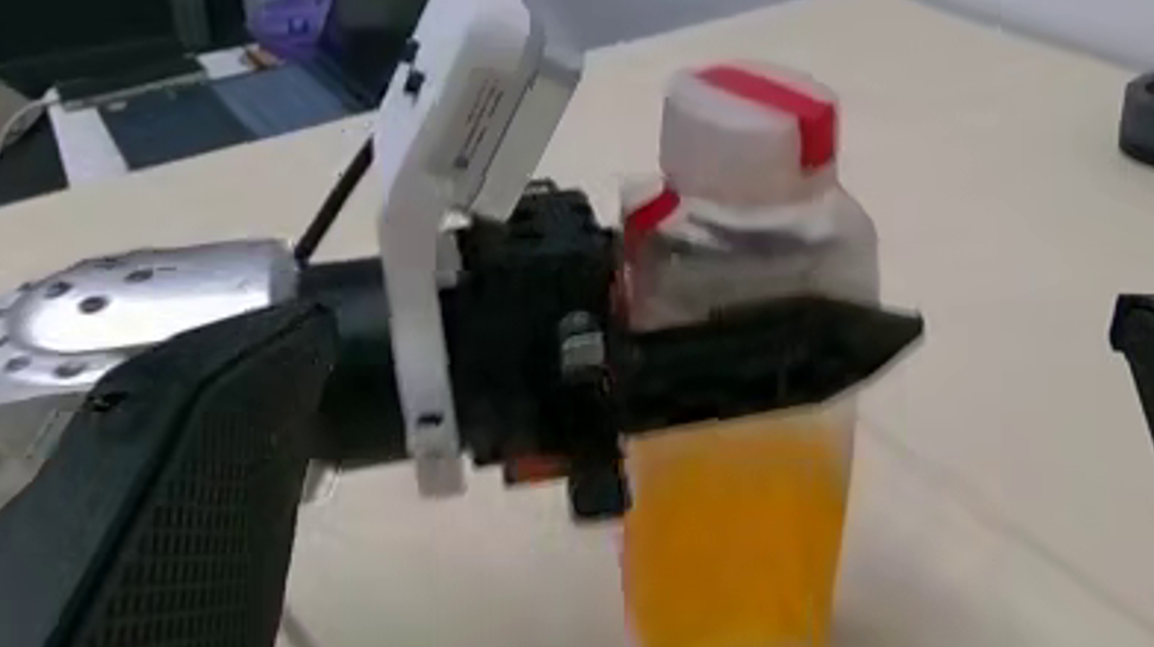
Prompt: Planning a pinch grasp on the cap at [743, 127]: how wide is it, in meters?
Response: Maybe 0.038 m.

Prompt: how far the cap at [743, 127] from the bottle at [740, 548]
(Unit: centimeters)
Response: Around 12.1 cm, point to point.

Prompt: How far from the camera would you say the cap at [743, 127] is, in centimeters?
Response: Estimated at 24.1 cm.

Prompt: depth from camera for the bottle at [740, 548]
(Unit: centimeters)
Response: I'd estimate 30.1 cm.

